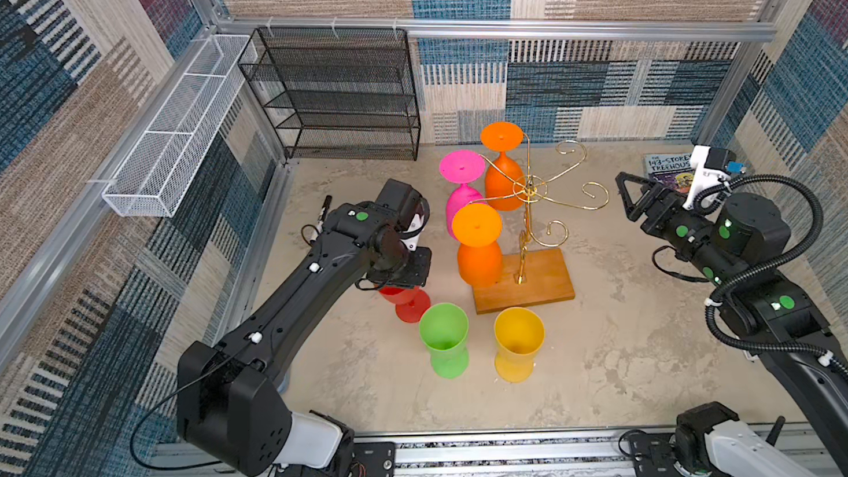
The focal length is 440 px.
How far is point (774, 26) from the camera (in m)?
0.966
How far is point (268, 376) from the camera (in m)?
0.412
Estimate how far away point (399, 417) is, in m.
0.804
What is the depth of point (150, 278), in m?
0.768
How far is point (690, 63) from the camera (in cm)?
108.4
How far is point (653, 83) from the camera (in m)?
1.133
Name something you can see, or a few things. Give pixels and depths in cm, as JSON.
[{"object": "yellow plastic wine glass", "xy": [519, 331], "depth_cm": 79.2}, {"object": "green plastic wine glass", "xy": [444, 327], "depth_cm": 79.3}, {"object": "black wire shelf", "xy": [330, 94], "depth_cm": 112.5}, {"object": "white mesh basket", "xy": [154, 175], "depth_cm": 72.0}]
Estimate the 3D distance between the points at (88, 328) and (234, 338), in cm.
39.1
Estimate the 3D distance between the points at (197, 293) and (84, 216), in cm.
33.5
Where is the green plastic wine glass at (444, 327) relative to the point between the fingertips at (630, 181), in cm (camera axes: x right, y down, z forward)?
-29.9, 26.1, 10.6
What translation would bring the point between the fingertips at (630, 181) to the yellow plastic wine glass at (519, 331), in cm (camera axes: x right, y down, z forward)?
-16.3, 27.0, 10.5
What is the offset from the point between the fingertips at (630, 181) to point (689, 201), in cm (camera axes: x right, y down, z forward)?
4.5, 2.8, -9.8
